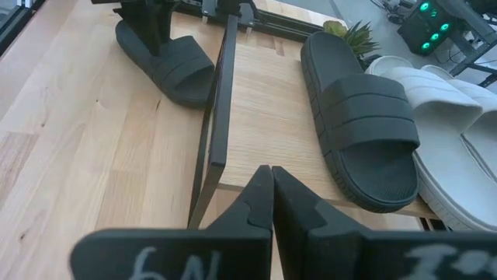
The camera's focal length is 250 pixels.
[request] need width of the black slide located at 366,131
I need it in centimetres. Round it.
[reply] About 9 cm.
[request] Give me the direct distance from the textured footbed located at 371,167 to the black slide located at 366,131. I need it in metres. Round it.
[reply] ~0.03 m
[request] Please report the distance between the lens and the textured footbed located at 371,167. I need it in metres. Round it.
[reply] About 0.23 m.
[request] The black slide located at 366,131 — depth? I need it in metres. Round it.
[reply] The black slide located at 366,131 sits about 0.22 m away.
